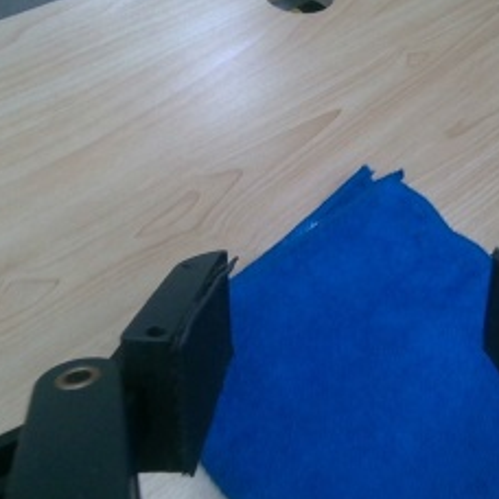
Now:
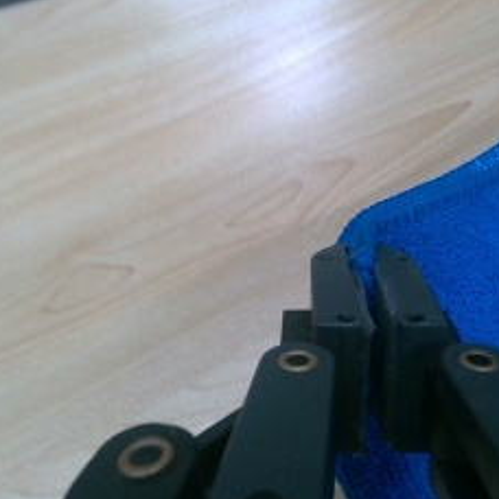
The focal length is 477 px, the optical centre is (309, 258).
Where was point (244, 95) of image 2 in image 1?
[144, 119]
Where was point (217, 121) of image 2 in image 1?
[122, 145]
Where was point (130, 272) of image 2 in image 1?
[56, 284]
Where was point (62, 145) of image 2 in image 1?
out of view
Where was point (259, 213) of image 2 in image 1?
[164, 223]
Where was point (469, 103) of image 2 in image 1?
[339, 111]
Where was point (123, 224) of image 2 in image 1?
[46, 244]
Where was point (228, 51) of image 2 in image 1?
[128, 80]
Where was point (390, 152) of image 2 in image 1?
[273, 159]
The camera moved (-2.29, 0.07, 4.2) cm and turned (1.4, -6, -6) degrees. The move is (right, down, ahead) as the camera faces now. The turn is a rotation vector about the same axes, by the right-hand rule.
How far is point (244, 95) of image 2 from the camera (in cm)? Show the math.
In image 1: (144, 119)
Lens distortion: small
Without the rotation = (144, 119) rotated by (-1.4, 6, 6) degrees = (213, 122)
Disparity in x = 213 - 244 = -31 px
Pixels from centre = 213 - 309 = -96 px
Depth = (focal length * move right - pixels from centre * move ahead) / disparity = (477 * (-2.29) - (-96) * 4.2) / (-31) = (-1092.33 - (-403.2)) / (-31) = -689.13 / (-31) = 22.2 cm
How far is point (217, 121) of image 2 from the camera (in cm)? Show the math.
In image 1: (122, 145)
Lens distortion: small
Without the rotation = (122, 145) rotated by (-1.4, 6, 6) degrees = (190, 145)
Disparity in x = 190 - 217 = -27 px
Pixels from centre = 190 - 309 = -119 px
Depth = (focal length * move right - pixels from centre * move ahead) / disparity = (477 * (-2.29) - (-119) * 4.2) / (-27) = (-1092.33 - (-499.8)) / (-27) = -592.53 / (-27) = 21.9 cm
